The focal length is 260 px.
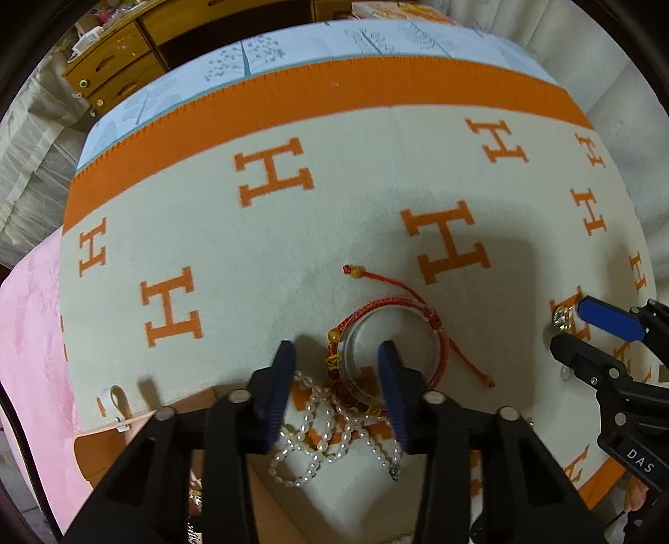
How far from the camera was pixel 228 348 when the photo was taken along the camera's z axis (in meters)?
0.131

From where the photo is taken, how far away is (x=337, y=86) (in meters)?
0.159

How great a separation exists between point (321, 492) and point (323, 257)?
139 mm

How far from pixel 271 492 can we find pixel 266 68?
1.080ft

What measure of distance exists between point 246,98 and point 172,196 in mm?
100

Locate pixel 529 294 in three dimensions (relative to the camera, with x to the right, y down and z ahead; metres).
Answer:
(0.126, 0.007, 0.129)

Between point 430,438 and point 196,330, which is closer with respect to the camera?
point 430,438

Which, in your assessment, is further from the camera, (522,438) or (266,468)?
(266,468)

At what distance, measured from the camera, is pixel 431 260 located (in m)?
0.135

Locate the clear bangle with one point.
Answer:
[393,356]

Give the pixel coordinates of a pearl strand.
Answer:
[330, 435]

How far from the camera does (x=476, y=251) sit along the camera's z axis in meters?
0.135

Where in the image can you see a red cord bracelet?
[437, 326]

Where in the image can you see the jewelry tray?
(105, 452)

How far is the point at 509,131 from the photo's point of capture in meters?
0.149

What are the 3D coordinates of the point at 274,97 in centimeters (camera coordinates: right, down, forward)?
(-4.6, -14.6, 15.9)

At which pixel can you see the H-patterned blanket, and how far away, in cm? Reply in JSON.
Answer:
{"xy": [293, 234], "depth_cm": 14.0}

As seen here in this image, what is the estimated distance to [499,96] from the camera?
15.7cm

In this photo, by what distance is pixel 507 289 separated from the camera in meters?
0.131

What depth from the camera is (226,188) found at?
0.480 ft

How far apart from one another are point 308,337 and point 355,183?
0.091 metres

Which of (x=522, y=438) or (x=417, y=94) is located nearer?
(x=522, y=438)
